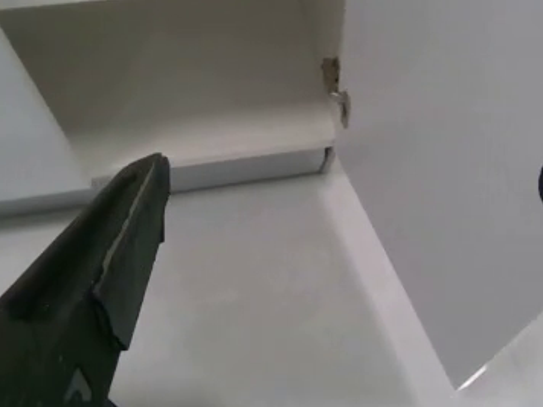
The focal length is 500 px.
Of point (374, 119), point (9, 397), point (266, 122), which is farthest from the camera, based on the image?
point (266, 122)

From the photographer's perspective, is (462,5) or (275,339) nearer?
(462,5)

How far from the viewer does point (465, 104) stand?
0.366m

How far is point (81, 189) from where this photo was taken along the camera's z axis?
80.1cm

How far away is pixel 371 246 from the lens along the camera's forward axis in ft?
2.475

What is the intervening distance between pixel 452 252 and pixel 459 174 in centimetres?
9.1

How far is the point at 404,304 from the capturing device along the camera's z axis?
707 mm

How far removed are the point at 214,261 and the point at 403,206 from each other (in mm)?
332

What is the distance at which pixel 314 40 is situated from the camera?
795 mm

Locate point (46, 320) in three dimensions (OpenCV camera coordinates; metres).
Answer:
(-0.033, 0.018, 0.079)

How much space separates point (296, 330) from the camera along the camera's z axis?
70.4 centimetres

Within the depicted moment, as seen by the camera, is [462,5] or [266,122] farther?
[266,122]

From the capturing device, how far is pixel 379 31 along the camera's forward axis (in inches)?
18.99

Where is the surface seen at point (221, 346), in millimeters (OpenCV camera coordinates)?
(-66, 197, 700)

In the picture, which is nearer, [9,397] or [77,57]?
[9,397]

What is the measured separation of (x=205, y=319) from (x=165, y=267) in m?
0.103

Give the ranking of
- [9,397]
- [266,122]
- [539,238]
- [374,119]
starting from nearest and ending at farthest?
[9,397] < [539,238] < [374,119] < [266,122]

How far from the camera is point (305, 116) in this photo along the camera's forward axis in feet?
2.487

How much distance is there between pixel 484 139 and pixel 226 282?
48.1 cm

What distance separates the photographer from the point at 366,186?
0.641 metres

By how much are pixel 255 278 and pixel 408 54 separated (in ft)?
1.391

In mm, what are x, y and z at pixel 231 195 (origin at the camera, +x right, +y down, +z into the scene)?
(-64, -13, 817)

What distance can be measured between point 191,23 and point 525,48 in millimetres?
681
